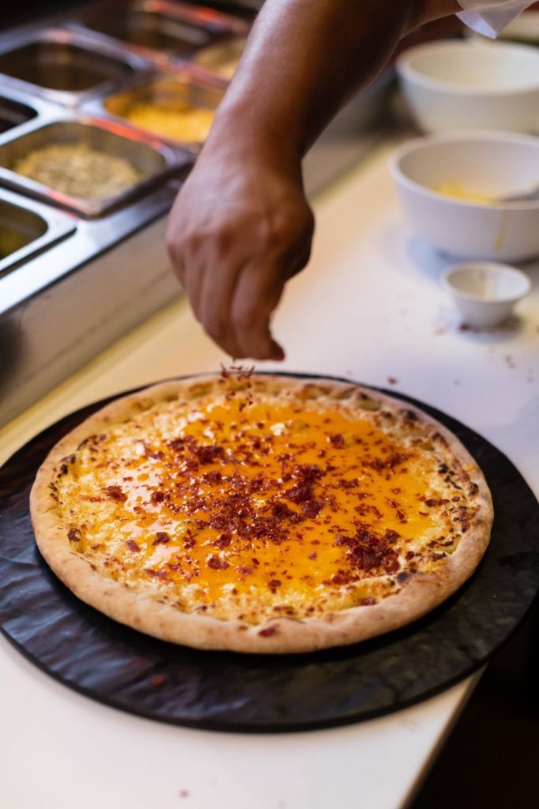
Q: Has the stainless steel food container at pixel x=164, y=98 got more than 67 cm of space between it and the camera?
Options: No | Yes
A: Yes
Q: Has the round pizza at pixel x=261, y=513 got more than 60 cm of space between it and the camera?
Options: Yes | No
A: Yes
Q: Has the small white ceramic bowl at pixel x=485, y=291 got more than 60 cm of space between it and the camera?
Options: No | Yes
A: Yes
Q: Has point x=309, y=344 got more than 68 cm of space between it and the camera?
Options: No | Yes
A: Yes
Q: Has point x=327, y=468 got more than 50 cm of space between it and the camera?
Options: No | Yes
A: Yes
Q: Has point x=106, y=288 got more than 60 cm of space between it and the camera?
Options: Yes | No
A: Yes
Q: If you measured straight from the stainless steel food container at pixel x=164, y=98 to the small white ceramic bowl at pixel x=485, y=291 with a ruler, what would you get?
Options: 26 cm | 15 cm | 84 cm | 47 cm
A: 47 cm
